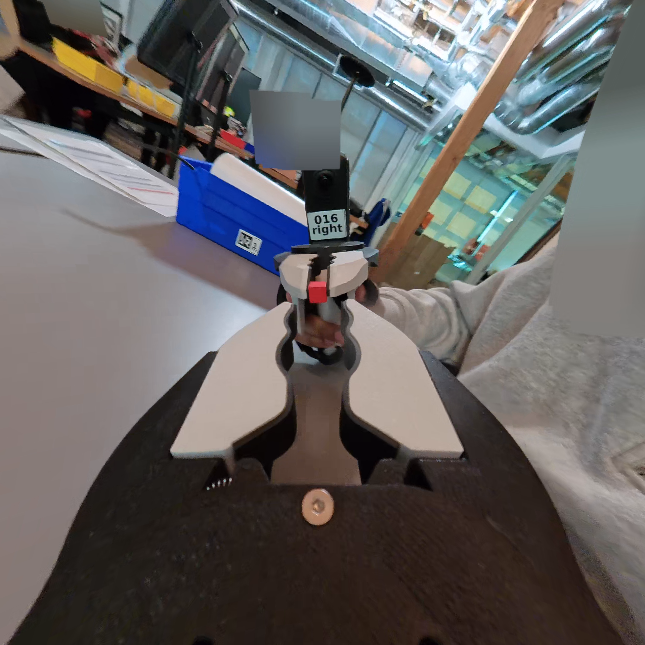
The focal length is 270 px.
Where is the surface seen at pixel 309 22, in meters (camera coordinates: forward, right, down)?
(4.254, -0.209, -4.713)

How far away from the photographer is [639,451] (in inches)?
6.55

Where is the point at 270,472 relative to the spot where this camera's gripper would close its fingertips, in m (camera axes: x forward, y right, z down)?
(0.035, -0.033, 0.109)

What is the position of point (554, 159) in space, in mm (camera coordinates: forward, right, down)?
(3362, 2882, -2022)

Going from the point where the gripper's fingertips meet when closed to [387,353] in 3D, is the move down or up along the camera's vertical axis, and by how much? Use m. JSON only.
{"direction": "down", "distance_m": 0.020}

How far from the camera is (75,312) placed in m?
0.216

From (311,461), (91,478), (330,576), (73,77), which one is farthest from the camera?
(73,77)

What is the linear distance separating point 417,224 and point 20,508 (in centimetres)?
305.8

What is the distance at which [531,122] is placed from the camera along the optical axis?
3091mm

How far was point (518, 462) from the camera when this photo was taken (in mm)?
61

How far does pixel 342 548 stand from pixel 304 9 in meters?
6.244

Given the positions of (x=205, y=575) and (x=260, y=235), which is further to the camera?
(x=260, y=235)

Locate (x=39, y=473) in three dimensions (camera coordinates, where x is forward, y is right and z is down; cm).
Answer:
(13.0, -13.6, 7.3)

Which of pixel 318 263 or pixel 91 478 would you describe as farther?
pixel 318 263

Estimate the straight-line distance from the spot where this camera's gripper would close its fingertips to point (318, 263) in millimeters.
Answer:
87

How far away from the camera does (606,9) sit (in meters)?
1.594

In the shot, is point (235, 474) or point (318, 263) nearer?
point (235, 474)

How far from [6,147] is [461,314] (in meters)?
0.707

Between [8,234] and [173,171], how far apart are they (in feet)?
3.229

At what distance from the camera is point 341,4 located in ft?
11.881

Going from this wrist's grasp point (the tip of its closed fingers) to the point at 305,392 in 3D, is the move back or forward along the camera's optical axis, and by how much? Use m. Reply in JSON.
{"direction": "forward", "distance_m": 0.125}

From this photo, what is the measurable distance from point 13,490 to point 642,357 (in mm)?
366

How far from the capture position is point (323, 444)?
22.6 cm

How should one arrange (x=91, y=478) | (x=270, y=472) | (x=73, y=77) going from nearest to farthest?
(x=91, y=478)
(x=270, y=472)
(x=73, y=77)

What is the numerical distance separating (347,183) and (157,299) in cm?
22.3

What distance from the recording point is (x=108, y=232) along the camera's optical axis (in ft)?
1.117

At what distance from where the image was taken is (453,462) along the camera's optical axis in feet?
0.201
